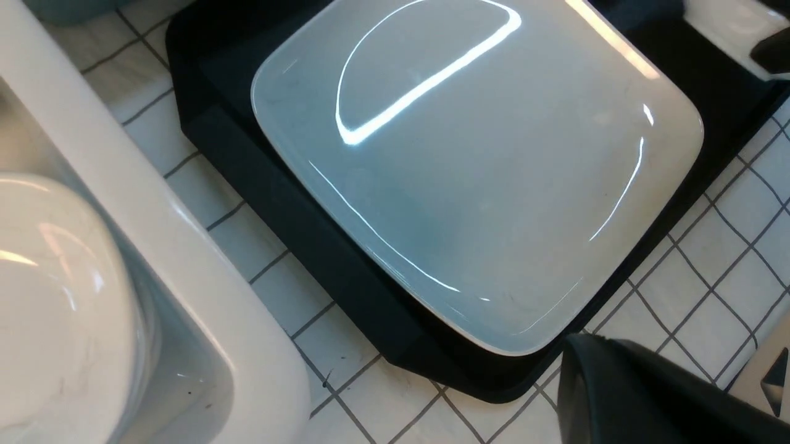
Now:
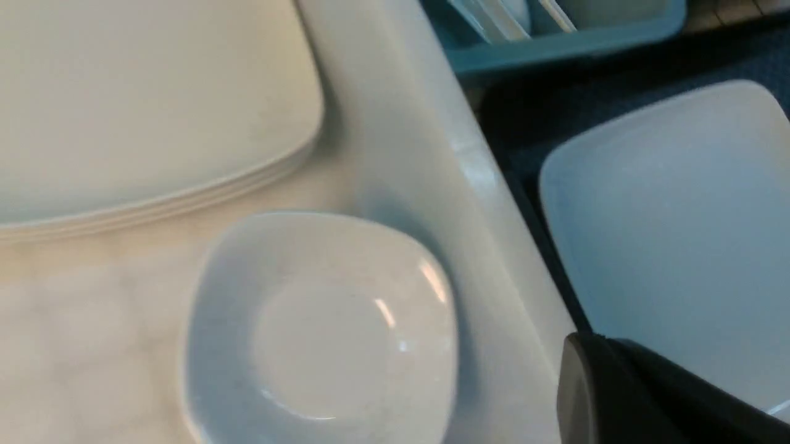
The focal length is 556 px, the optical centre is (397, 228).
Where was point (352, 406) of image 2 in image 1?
[15, 411]
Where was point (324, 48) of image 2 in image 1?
out of view
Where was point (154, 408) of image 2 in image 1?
out of view
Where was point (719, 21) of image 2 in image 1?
out of view
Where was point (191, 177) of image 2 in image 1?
out of view
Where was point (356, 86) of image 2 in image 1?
out of view
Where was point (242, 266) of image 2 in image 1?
out of view
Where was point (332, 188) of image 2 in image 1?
out of view
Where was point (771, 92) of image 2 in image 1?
out of view
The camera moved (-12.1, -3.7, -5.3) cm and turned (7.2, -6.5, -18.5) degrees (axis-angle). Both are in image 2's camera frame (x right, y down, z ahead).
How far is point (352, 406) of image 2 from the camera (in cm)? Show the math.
In image 1: (15, 411)
Lens distortion: small
Without the rotation = (15, 411) rotated by (-7.2, 6.5, 18.5) degrees = (43, 355)
Parallax in x = 43 - 352 = -309 px
Pixels from centre = 43 - 397 = -354 px
Depth = (focal length * move right - pixels from centre * move ahead) / parallax = (556 * (-12.1) - (-354) * (-5.3)) / (-309) = (-6727.6 - 1876.2) / (-309) = -8603.8 / (-309) = 27.8 cm
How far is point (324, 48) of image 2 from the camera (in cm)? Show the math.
In image 1: out of view, so can't triangulate
Estimated depth ≈ 36.0 cm
